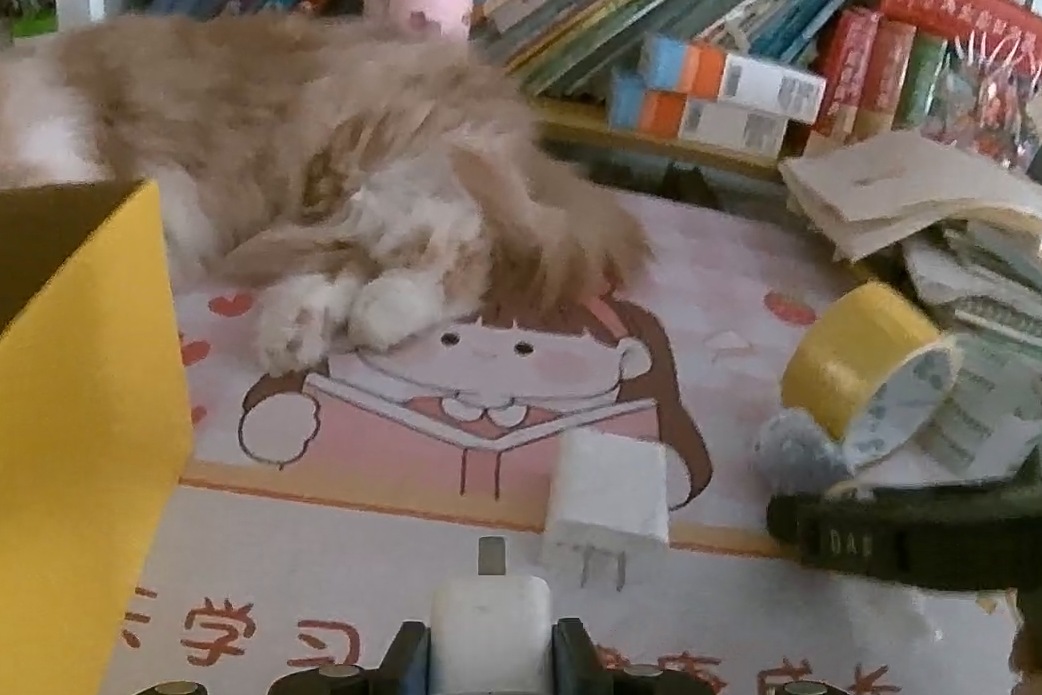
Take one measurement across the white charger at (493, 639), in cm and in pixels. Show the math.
True size ≈ 2.2 cm
Endpoints: (430, 639), (550, 639)
Size in pixels = 550 - 430 = 120 px
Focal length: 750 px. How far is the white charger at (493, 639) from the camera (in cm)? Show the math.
Depth = focal length * true size / size in pixels = 750 * 2.2 / 120 = 13.8 cm
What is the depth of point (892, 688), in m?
0.244
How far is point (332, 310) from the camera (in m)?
0.342
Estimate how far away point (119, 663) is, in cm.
21.6
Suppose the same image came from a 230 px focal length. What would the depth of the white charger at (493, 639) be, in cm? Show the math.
Depth = focal length * true size / size in pixels = 230 * 2.2 / 120 = 4.2 cm
